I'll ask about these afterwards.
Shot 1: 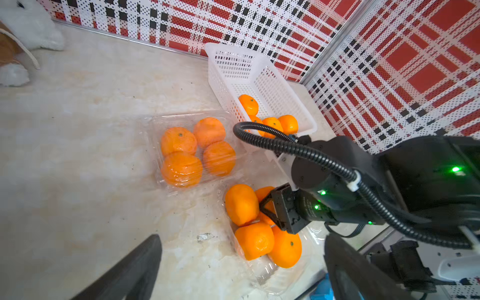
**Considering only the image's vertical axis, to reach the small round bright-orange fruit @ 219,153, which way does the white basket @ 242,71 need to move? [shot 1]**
down

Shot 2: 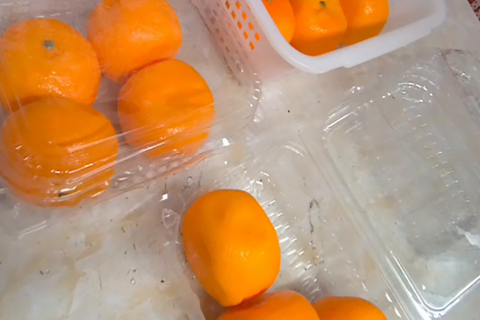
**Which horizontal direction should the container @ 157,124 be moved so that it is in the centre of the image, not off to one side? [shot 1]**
right

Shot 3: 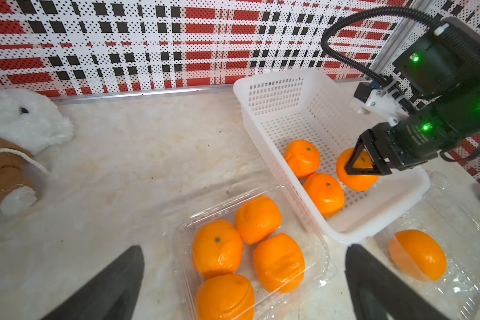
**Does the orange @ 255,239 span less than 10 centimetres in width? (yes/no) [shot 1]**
yes

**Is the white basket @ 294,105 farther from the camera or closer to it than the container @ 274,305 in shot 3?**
farther

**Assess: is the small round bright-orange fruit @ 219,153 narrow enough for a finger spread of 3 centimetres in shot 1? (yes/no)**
no

